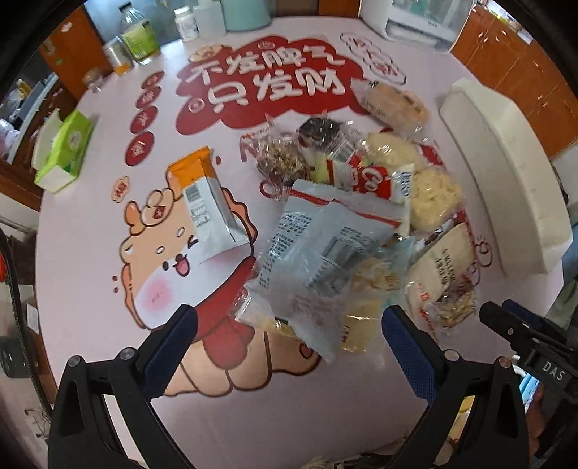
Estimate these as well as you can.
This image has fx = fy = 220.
- How much farther into the scene does the spot at 248,65 lie than the spot at 263,342?
- 3.4 inches.
- What is the distance between the camera and the spot at 354,260?
- 4.9 inches.
- Is the spot at 206,402 nearer to the camera than the spot at 180,202, or the other way round?
- The spot at 206,402.
- Depth to the spot at 158,79, please.
- 11.4 inches.
- So how far away from us is the spot at 274,430 in this picture?
- 6.9 inches.
